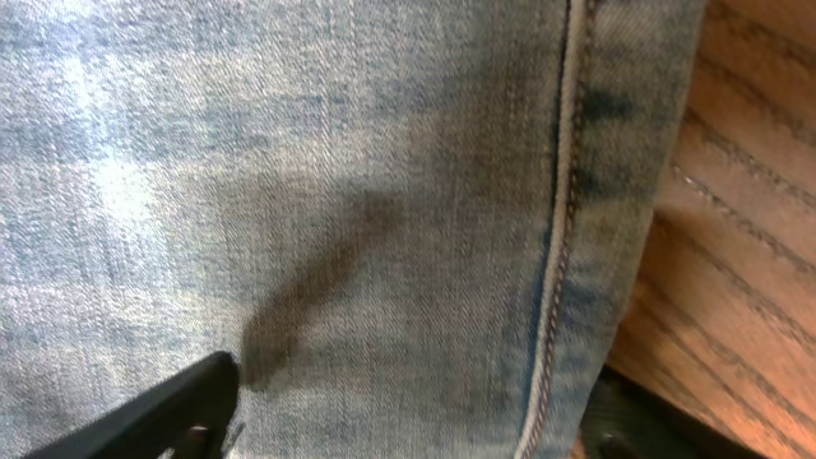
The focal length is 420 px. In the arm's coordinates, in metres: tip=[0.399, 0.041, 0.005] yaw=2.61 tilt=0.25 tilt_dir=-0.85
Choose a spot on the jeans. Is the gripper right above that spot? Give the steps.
Jeans: at (327, 184)
Spot straight below the gripper: (405, 376)
Offset right in the image ≈ -0.016 m
Offset up in the image ≈ 0.044 m
Image right, in the arm's axes = (cos(yaw), sin(yaw)) = (cos(2.61), sin(2.61)) = (-0.862, 0.507)
Image up, in the arm's axes = (-sin(yaw), cos(yaw)) = (-0.507, -0.862)
Move = offset right * image right + offset up * image up = -0.016 * (-0.862, 0.507) + 0.044 * (-0.507, -0.862) = (-0.009, -0.046) m
Goal = tip + move = (0.399, 0.041) + (-0.009, -0.046) = (0.390, -0.005) m
Distance to move = sqrt((-0.009)^2 + (-0.046)^2) = 0.047 m
Lined up (within 0.02 m)? 0.047 >= 0.02, so no
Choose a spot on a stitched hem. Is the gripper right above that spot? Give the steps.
Stitched hem: at (576, 45)
Spot straight below the gripper: (405, 376)
Offset right in the image ≈ 0.028 m
Offset up in the image ≈ 0.070 m
Image right, in the arm's axes = (cos(yaw), sin(yaw)) = (cos(2.61), sin(2.61)) = (-0.862, 0.507)
Image up, in the arm's axes = (-sin(yaw), cos(yaw)) = (-0.507, -0.862)
Move = offset right * image right + offset up * image up = 0.028 * (-0.862, 0.507) + 0.070 * (-0.507, -0.862) = (-0.060, -0.046) m
Goal = tip + move = (0.399, 0.041) + (-0.060, -0.046) = (0.339, -0.005) m
Distance to move = sqrt((-0.060)^2 + (-0.046)^2) = 0.076 m
Lined up (within 0.02 m)? 0.076 >= 0.02, so no
